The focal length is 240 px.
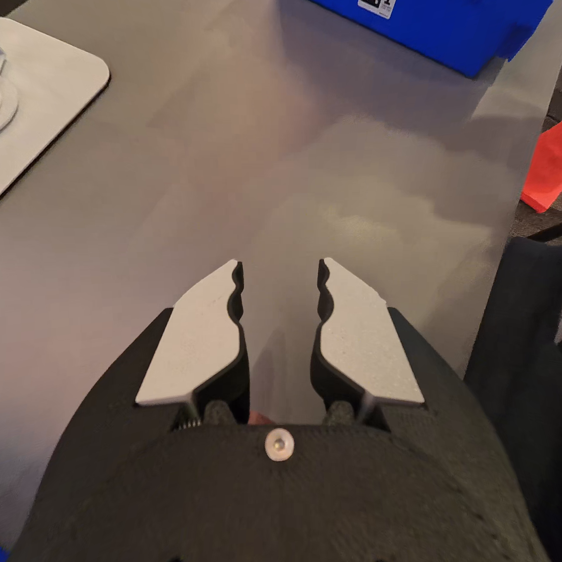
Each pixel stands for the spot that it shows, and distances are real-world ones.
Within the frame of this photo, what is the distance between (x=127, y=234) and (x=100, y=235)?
0.022 meters

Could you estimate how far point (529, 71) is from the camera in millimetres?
269

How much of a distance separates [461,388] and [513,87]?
1.243ft

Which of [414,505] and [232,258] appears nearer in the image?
[414,505]

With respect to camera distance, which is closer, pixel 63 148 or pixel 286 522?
pixel 286 522

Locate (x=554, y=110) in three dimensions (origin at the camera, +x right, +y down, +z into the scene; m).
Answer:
(1.401, -0.871, 1.206)

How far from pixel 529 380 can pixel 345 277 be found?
0.177m

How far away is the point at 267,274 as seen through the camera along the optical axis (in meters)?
0.197

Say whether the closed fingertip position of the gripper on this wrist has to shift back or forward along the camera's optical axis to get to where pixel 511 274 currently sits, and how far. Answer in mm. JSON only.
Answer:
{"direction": "forward", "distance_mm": 72}

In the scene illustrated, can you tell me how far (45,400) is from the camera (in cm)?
16.6

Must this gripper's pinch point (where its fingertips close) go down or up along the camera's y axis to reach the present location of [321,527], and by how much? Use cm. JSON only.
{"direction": "down", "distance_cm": 5.1}

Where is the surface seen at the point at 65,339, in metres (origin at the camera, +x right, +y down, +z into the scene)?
(-0.162, 0.044, 0.177)

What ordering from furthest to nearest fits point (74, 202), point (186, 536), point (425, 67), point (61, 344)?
point (425, 67), point (74, 202), point (61, 344), point (186, 536)

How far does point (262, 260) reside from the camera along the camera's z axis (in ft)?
0.656

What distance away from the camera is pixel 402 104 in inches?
9.87

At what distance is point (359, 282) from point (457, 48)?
0.319 meters

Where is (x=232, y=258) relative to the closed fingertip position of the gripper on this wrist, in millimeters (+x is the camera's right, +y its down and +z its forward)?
(-41, -8, 57)

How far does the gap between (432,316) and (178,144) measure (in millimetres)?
276

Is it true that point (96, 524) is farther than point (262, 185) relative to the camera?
No

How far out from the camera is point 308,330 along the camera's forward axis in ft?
0.612

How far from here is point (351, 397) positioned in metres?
0.064

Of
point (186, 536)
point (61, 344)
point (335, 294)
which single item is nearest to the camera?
point (186, 536)

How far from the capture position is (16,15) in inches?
10.32

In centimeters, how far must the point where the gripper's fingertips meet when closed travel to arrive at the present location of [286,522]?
11.5

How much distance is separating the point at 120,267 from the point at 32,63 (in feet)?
0.811

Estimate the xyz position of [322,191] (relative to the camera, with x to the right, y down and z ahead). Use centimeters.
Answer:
(3.8, -8.3, 22.0)

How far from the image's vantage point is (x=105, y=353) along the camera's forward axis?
0.176 meters
